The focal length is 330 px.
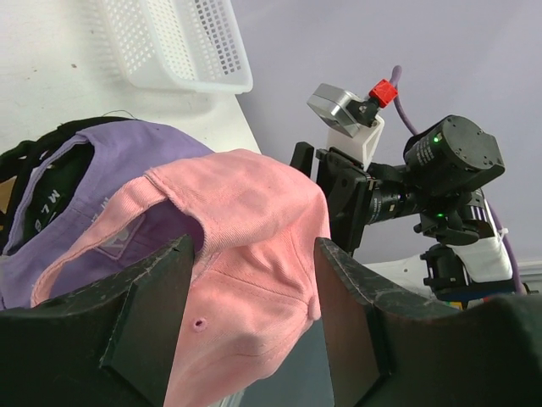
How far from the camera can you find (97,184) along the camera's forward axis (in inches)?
7.12

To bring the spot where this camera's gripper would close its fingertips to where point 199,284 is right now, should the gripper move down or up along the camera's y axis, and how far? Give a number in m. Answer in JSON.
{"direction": "down", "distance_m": 0.025}

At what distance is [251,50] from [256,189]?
70.1cm

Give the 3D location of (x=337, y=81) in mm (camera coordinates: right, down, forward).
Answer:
(168, -288, 765)

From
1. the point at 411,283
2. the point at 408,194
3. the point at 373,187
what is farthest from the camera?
the point at 411,283

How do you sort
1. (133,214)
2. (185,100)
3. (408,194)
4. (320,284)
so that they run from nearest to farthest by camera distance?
1. (320,284)
2. (133,214)
3. (408,194)
4. (185,100)

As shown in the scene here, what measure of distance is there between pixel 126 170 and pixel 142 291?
12.3 cm

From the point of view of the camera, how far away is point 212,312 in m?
0.173

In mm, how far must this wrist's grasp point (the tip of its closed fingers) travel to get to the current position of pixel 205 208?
31

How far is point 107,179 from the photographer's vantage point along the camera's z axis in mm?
185

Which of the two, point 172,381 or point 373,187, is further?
point 373,187

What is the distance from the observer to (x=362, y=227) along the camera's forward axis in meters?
0.303

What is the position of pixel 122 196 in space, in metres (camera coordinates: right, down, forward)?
(-0.067, -0.005, 0.156)

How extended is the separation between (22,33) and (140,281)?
45.1 centimetres

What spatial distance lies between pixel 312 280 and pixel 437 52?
0.682 metres

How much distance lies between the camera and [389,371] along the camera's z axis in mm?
62

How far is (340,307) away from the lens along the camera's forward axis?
0.097 metres

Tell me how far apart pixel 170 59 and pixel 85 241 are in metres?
0.550

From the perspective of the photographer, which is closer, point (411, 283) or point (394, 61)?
point (411, 283)

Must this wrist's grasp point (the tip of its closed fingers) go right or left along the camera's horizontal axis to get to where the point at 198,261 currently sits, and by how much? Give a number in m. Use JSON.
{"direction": "left", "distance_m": 0.026}

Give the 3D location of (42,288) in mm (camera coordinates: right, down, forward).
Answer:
(-105, 39, 156)

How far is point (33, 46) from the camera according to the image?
39.8 centimetres

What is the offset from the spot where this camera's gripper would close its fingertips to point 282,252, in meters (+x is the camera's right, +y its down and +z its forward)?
(0.016, 0.010, 0.049)

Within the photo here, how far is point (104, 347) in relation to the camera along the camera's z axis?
0.069 m

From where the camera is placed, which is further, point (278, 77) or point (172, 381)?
point (278, 77)

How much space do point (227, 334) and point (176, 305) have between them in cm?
6.0

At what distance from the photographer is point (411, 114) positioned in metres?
0.752
